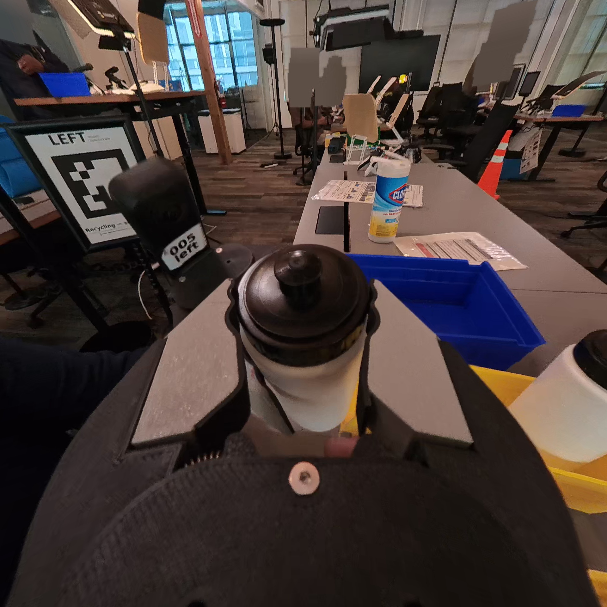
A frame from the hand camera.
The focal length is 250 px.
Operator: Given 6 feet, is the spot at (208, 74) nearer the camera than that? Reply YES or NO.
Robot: NO.
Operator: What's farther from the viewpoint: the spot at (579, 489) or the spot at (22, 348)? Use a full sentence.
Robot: Looking at the spot at (579, 489) and the spot at (22, 348), the one further back is the spot at (22, 348).
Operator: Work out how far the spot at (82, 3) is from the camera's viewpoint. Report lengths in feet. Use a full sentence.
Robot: The spot at (82, 3) appears at a camera distance of 4.1 feet.
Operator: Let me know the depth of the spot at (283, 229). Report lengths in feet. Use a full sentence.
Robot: The camera sees the spot at (283, 229) at a depth of 8.7 feet.
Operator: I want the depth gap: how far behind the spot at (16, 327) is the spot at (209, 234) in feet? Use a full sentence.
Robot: How much farther the spot at (209, 234) is than the spot at (16, 327) from the camera: 3.2 feet.
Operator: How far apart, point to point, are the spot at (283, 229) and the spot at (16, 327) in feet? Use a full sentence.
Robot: The actual distance between the spot at (283, 229) and the spot at (16, 327) is close to 7.0 feet.
